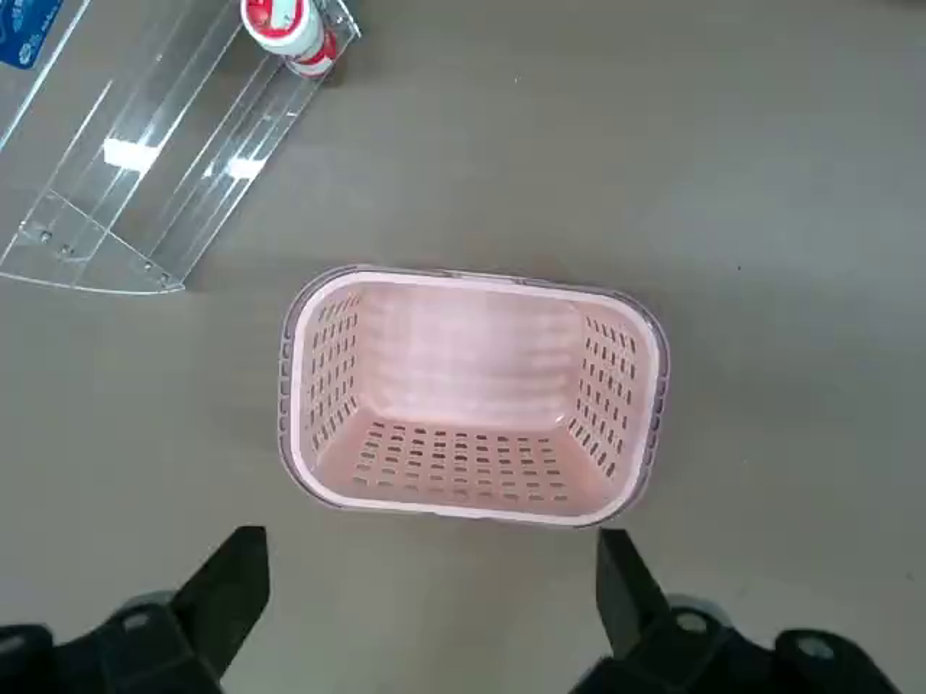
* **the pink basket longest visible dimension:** 0.298 meters.
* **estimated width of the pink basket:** 0.199 meters.
